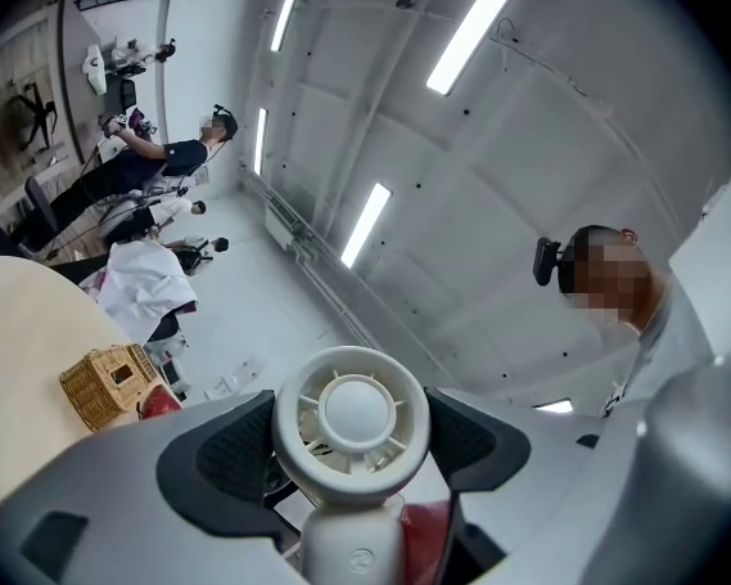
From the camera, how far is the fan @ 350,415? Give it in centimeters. 6.8 cm
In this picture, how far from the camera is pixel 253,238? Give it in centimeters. 373.6 cm
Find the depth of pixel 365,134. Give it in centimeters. 229.2 cm
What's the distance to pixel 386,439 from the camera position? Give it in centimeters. 6.5 cm
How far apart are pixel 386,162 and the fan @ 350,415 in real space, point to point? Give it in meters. 3.112 m
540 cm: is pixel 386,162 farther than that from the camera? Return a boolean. false
